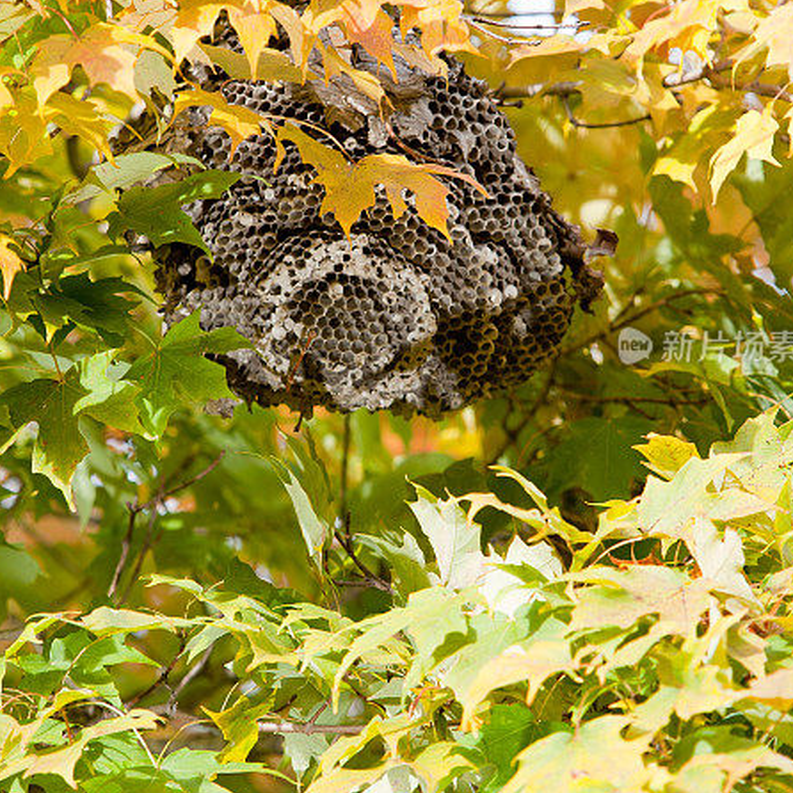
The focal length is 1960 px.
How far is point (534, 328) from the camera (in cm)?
105.1
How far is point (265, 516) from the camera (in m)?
1.284
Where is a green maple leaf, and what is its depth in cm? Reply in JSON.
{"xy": [52, 427], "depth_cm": 96.1}
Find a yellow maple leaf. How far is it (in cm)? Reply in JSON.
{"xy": [370, 176], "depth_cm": 93.4}
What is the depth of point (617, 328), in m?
1.222
